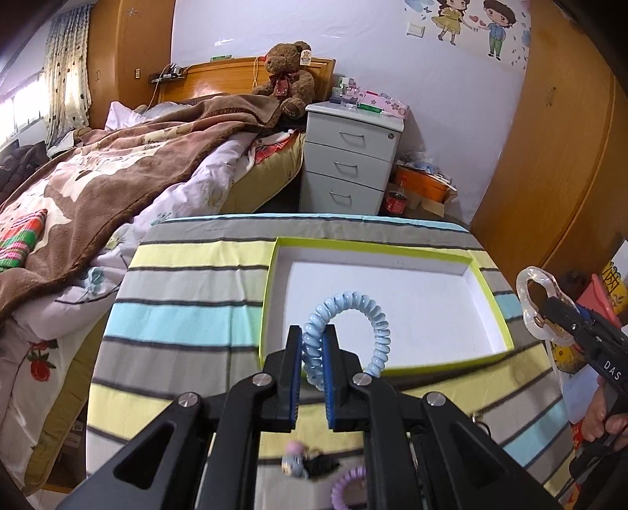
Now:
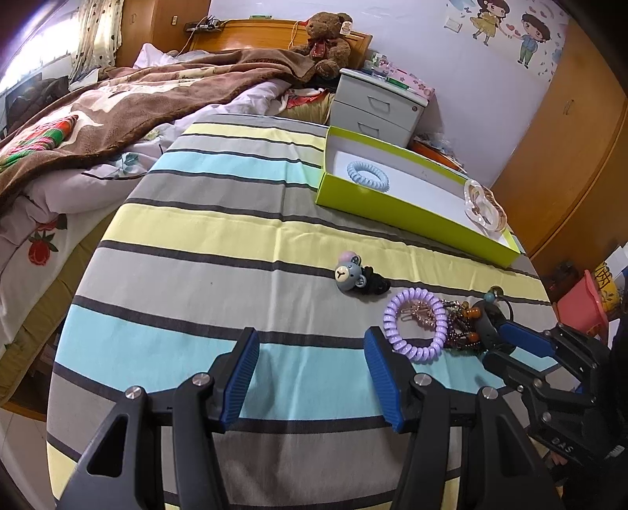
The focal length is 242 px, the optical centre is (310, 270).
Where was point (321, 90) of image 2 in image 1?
[291, 132]
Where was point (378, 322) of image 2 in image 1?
[326, 500]
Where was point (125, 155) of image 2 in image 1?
[90, 272]
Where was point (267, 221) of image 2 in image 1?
hidden
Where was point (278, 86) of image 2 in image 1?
[241, 142]
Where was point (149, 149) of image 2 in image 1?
[112, 261]
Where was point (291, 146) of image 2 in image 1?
[237, 274]
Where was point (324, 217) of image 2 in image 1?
hidden
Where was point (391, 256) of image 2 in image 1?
hidden
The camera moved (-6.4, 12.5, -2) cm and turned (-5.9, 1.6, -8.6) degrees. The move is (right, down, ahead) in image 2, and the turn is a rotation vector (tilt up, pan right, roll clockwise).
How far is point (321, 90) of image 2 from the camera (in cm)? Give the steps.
Match in image 1: (291, 132)
Lens distortion: too large to triangulate
Depth ≈ 90.8 cm
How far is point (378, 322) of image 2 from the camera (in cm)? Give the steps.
Match in image 1: (326, 500)
Lens distortion: too large to triangulate
Depth ≈ 16.1 cm
